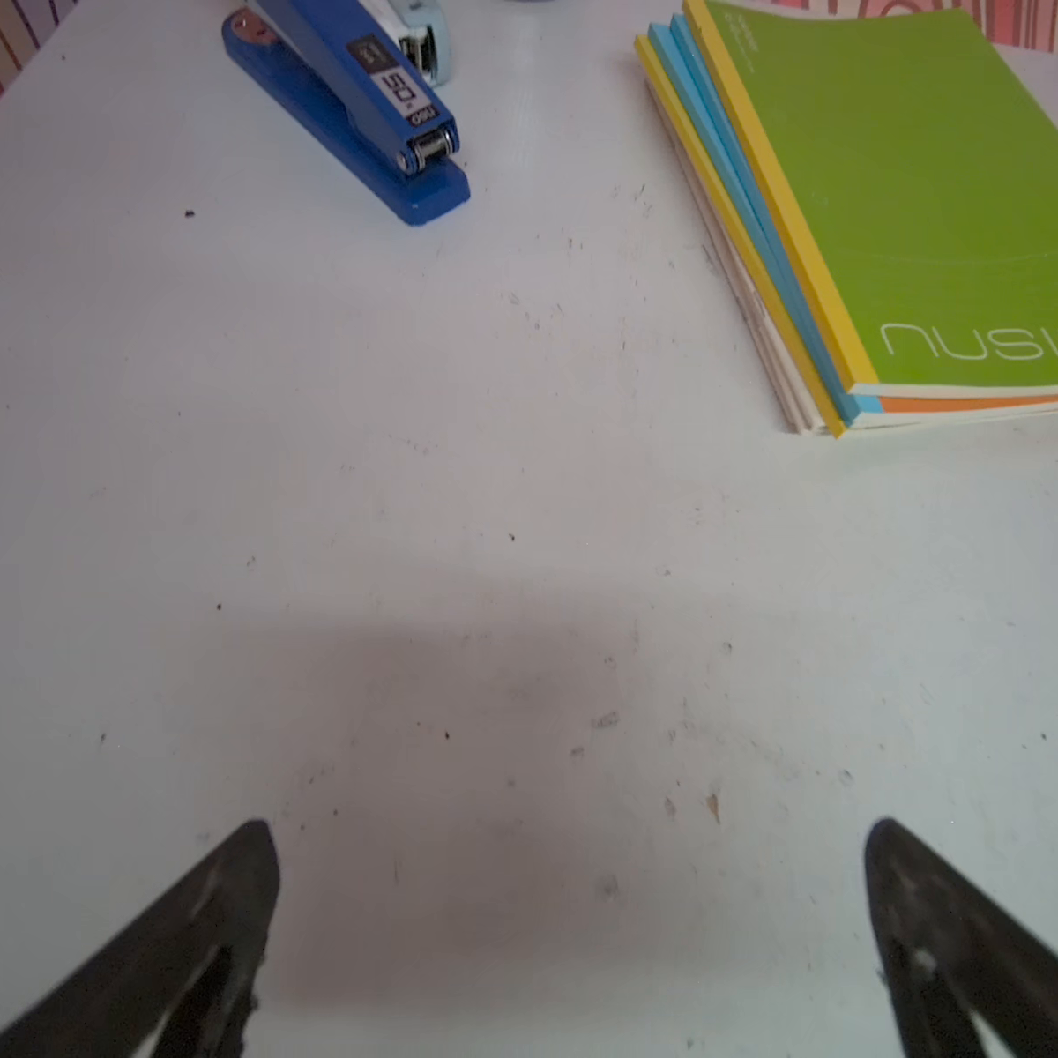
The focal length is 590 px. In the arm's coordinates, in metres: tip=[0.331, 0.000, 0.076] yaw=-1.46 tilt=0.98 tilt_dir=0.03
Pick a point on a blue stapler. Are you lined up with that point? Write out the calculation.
Blue stapler: at (355, 101)
Going straight down, the gripper lands at: (536, 861)
Error right in the picture: about -0.076 m
Error up in the picture: about 0.237 m
Picture right, in the arm's axes = (cos(yaw), sin(yaw)) = (cos(-1.46), sin(-1.46)) = (0.111, -0.994)
Picture up, in the arm's axes = (-sin(yaw), cos(yaw)) = (0.994, 0.111)
Move = error right * picture right + error up * picture up = -0.076 * (0.111, -0.994) + 0.237 * (0.994, 0.111) = (0.227, 0.102) m
New position = tip + move = (0.331, 0.000) + (0.227, 0.102) = (0.558, 0.102) m
Length of the move = sqrt(0.227^2 + 0.102^2) = 0.249 m
Lined up (within 0.02 m)? 0.249 >= 0.02, so no
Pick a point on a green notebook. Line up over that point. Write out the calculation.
Green notebook: at (942, 201)
Going straight down, the gripper lands at: (536, 861)
Error right in the picture: about 0.154 m
Error up in the picture: about 0.213 m
Picture right, in the arm's axes = (cos(yaw), sin(yaw)) = (cos(-1.46), sin(-1.46)) = (0.111, -0.994)
Picture up, in the arm's axes = (-sin(yaw), cos(yaw)) = (0.994, 0.111)
Move = error right * picture right + error up * picture up = 0.154 * (0.111, -0.994) + 0.213 * (0.994, 0.111) = (0.229, -0.129) m
New position = tip + move = (0.331, 0.000) + (0.229, -0.129) = (0.560, -0.129) m
Length of the move = sqrt(0.229^2 + (-0.129)^2) = 0.263 m
Already lined up (within 0.02 m)? 0.263 >= 0.02, so no
